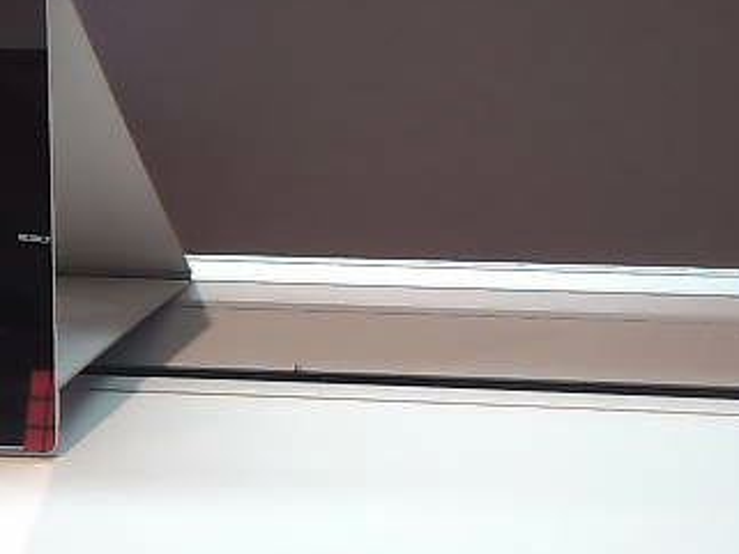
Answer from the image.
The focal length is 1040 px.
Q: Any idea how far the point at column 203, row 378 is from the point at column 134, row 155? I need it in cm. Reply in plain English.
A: The distance separating the point at column 203, row 378 and the point at column 134, row 155 is roughly 12.4 cm.
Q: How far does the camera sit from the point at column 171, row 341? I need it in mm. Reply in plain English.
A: From the viewpoint of this photo, the point at column 171, row 341 is 594 mm away.
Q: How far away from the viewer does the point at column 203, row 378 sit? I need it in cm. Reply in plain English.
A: The point at column 203, row 378 sits 55.2 cm from the camera.
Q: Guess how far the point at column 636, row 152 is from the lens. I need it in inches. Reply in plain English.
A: The camera sees the point at column 636, row 152 at a depth of 24.1 in.
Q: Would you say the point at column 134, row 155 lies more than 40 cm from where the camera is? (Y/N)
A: Y
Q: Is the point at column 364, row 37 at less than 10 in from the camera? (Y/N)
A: N
